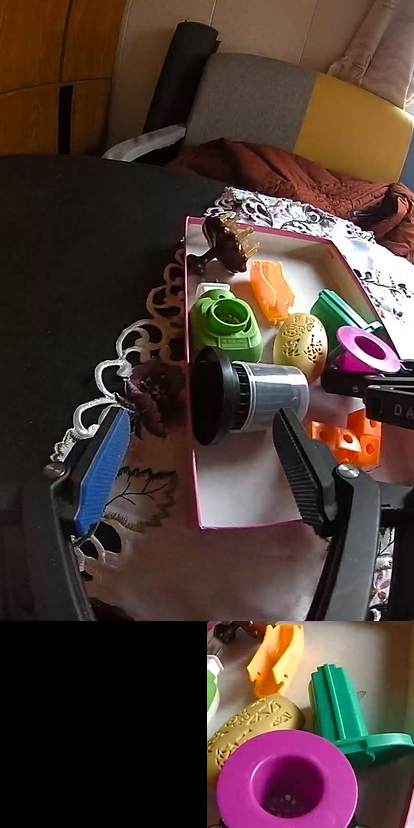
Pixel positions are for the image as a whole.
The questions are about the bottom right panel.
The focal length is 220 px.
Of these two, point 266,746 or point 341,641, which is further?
point 341,641

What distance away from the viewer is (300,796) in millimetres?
98

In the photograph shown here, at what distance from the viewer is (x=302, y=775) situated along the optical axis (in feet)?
0.31

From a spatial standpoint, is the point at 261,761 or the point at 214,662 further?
the point at 214,662

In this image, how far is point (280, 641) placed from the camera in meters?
0.17

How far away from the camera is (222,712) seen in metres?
0.16

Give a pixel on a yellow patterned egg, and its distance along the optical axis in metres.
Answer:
[249,727], 0.121 metres

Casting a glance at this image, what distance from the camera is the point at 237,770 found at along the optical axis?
0.09 meters

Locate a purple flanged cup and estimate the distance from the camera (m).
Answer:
(287, 792), 0.100 m

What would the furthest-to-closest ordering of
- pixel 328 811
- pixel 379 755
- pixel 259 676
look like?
pixel 259 676
pixel 379 755
pixel 328 811

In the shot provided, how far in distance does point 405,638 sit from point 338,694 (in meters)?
0.12

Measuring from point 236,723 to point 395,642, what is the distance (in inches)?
5.96

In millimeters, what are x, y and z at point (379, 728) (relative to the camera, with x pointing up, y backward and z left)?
(-2, -144, -47)

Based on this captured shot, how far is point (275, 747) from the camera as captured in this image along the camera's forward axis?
9.4 centimetres

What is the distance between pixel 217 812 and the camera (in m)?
0.12

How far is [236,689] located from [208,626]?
0.08 m

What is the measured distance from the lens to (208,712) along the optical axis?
0.14 metres

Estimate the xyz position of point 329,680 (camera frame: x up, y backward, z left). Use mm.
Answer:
(25, -123, -11)

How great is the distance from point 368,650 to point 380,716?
65 mm
